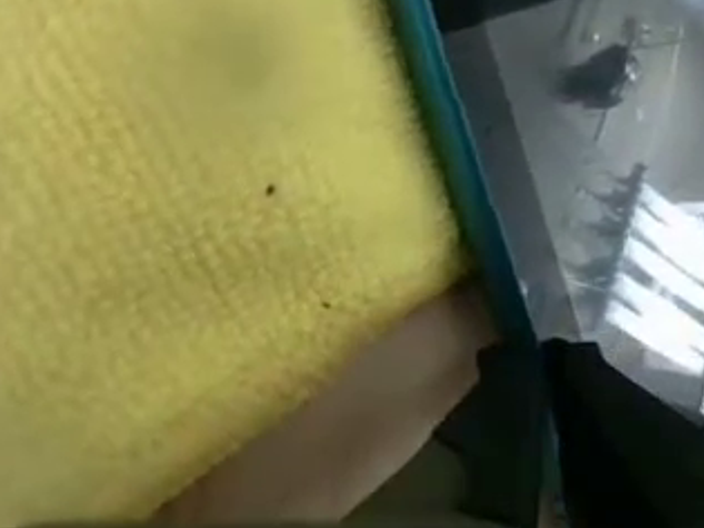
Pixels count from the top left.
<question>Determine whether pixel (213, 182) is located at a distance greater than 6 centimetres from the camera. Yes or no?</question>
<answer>yes</answer>
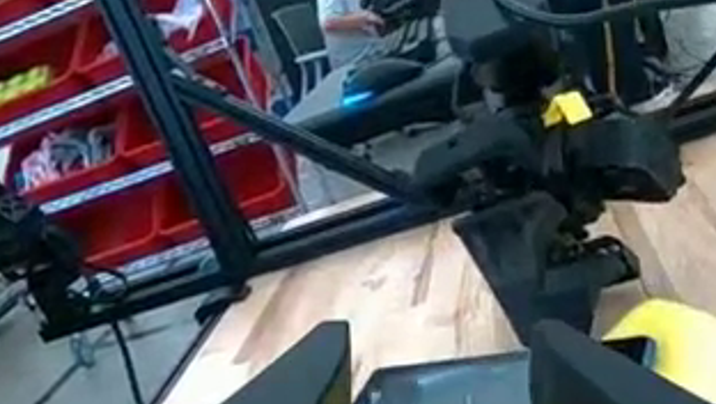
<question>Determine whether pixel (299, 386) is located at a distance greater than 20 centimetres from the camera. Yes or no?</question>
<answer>no</answer>
